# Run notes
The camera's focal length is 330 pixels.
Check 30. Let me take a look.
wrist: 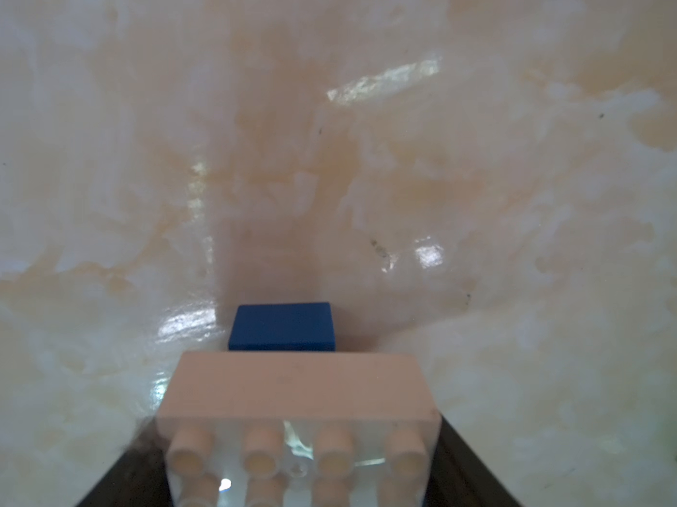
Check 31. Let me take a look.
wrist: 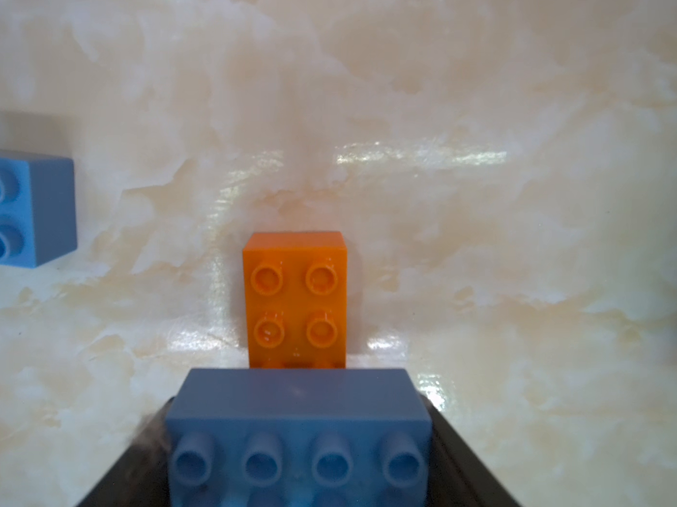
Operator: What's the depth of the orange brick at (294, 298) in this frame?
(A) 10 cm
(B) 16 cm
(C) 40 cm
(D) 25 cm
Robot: A
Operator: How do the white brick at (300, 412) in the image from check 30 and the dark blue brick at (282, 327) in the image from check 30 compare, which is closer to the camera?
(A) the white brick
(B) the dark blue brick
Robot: A
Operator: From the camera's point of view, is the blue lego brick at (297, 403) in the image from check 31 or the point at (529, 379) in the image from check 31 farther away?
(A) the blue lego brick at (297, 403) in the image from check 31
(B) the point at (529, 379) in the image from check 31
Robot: B
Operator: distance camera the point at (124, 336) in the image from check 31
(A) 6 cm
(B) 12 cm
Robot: B
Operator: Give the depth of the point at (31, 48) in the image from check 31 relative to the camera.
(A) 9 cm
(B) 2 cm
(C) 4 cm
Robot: A
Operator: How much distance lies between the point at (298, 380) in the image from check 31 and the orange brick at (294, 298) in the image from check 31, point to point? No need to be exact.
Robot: 2 cm
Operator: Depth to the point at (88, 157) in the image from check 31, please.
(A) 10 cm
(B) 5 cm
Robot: A
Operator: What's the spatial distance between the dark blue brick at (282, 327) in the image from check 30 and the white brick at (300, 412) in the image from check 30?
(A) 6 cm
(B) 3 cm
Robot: B
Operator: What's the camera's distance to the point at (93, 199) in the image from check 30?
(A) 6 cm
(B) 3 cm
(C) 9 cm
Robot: C
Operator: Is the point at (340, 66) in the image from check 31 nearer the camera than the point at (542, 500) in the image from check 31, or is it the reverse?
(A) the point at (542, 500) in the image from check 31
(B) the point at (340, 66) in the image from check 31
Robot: B
